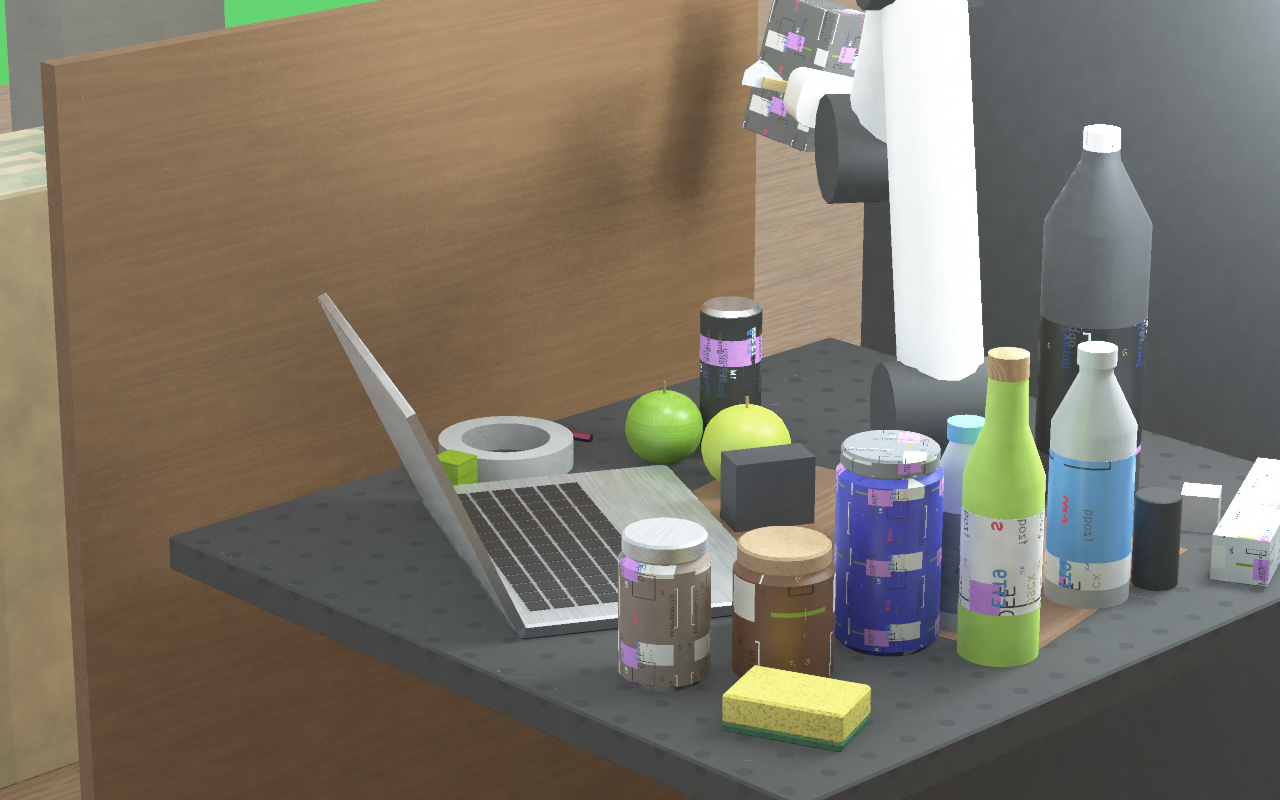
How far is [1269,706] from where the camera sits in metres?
3.001

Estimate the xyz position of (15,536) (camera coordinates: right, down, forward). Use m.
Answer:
(-0.721, 0.158, 3.875)

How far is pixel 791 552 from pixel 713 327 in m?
0.490

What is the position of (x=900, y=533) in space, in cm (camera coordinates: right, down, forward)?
(18.9, 9.7, 243.4)

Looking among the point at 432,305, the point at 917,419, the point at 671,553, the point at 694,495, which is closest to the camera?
the point at 671,553

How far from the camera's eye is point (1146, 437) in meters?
2.942

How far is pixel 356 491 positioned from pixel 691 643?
501 millimetres

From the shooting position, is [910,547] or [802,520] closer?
[910,547]

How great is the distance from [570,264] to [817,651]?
0.795 metres

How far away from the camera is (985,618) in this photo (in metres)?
2.444

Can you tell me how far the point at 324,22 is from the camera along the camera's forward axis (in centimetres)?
284.1

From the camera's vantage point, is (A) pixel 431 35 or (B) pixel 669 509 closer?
(B) pixel 669 509

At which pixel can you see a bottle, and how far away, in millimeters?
[1093,282], 2710 millimeters

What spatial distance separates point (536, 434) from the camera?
2.894 m

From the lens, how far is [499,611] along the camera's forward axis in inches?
100.21

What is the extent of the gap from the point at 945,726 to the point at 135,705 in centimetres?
82.7

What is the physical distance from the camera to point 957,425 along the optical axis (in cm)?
247.9

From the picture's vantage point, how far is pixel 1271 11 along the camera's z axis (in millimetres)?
2834
